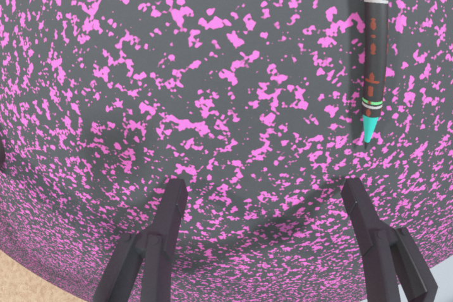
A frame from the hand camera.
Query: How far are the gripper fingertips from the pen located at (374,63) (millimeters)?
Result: 86mm
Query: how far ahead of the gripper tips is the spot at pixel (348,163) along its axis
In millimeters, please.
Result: 8mm
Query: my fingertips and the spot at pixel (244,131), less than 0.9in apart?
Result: No
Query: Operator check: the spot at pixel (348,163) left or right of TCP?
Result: Right
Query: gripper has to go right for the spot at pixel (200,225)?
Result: No
